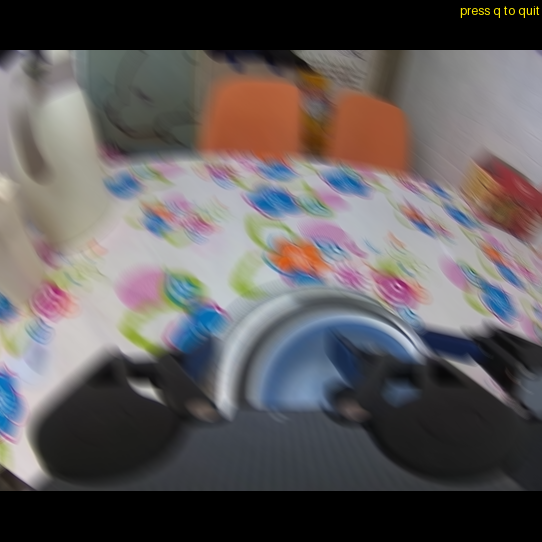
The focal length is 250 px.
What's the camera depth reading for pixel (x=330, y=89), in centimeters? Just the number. 106.7
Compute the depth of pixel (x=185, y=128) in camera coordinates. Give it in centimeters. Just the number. 120.7
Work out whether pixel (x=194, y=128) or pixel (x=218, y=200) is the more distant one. pixel (x=194, y=128)
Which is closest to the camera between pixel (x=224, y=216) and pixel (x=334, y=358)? pixel (x=334, y=358)
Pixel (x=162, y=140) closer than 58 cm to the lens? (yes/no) no
